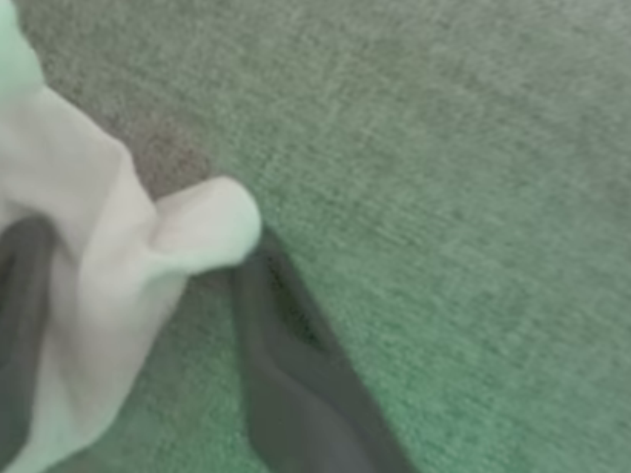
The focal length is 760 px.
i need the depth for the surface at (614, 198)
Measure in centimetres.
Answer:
12.5 cm
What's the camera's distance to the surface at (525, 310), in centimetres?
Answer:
12.3 cm
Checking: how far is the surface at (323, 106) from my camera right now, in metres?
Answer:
0.111 m
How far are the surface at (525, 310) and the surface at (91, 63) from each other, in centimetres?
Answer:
7.2 cm
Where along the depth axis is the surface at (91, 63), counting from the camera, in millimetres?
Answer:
101 mm
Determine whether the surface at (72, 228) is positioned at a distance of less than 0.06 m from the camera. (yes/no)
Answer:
No
